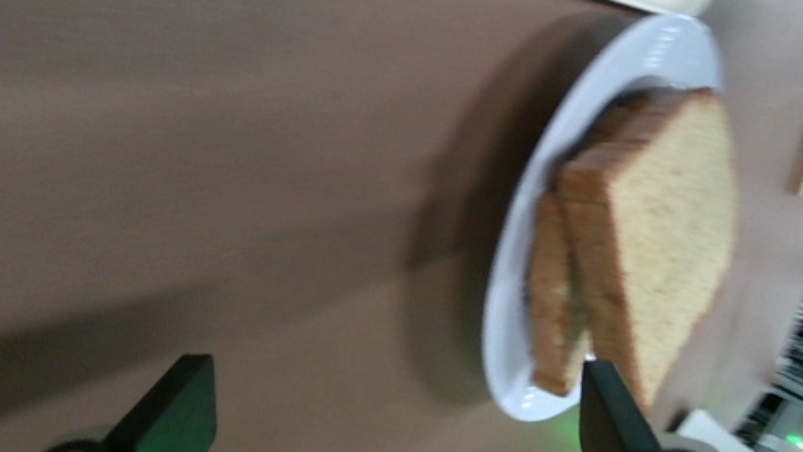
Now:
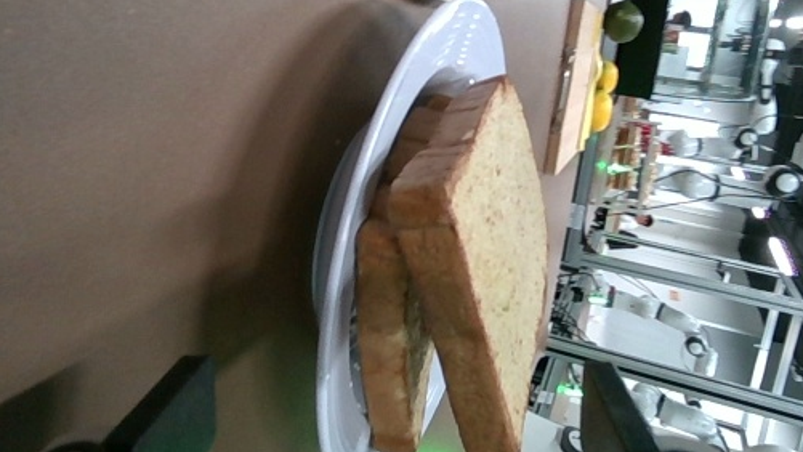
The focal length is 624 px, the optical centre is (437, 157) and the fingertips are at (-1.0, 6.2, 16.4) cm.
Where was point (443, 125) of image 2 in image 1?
[629, 124]
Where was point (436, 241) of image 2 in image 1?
[592, 215]
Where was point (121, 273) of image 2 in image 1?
[365, 192]
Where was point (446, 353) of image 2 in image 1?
[591, 310]
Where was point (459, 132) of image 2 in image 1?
[637, 131]
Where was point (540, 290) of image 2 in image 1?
[709, 289]
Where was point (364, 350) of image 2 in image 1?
[533, 296]
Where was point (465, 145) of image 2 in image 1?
[637, 143]
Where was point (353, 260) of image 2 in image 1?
[532, 221]
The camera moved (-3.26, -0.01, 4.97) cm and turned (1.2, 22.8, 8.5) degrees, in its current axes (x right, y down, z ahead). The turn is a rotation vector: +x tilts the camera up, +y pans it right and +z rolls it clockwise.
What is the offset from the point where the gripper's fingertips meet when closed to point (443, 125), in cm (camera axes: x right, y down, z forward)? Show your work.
Match in image 1: (629, 124)
Lens distortion: small
Corrected for the turn = (629, 124) rotated by (-1.2, -22.8, -8.5) degrees = (370, 129)
Disparity in x = 370 - 443 = -73 px
Pixels from centre = 370 - 437 = -67 px
Depth = (focal length * move right - pixels from centre * move ahead) / disparity = (624 * (-3.26) - (-67) * 4.97) / (-73) = (-2034.24 - (-332.99)) / (-73) = -1701.25 / (-73) = 23.3 cm
Right of the camera = (x - centre x) * depth / focal length = (443 - 437) * 23.3 / 624 = 0.2 cm
Down from the camera = (y - centre y) * depth / focal length = (125 - 157) * 23.3 / 624 = -1.2 cm
Offset = (right, down, depth) - fingertips = (0.2, -1.2, 23.3) - (-1.0, 6.2, 16.4) = (1.2, -7.4, 6.9) cm
If I closed now, would that point be between the fingertips? no
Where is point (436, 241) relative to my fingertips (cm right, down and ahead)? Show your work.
Match in image 1: (592, 215)
Lens distortion: small
Corrected for the turn = (592, 215) rotated by (-1.2, -22.8, -8.5) degrees = (349, 222)
Disparity in x = 349 - 436 = -87 px
Pixels from centre = 349 - 437 = -88 px
Depth = (focal length * move right - pixels from centre * move ahead) / disparity = (624 * (-3.26) - (-88) * 4.97) / (-87) = (-2034.24 - (-437.36)) / (-87) = -1596.88 / (-87) = 18.4 cm
Right of the camera = (x - centre x) * depth / focal length = (436 - 437) * 18.4 / 624 = 0.0 cm
Down from the camera = (y - centre y) * depth / focal length = (241 - 157) * 18.4 / 624 = 2.5 cm
Offset = (right, down, depth) - fingertips = (0.0, 2.5, 18.4) - (-1.0, 6.2, 16.4) = (1.0, -3.7, 2.0) cm
If I closed now, would that point be between the fingertips? no
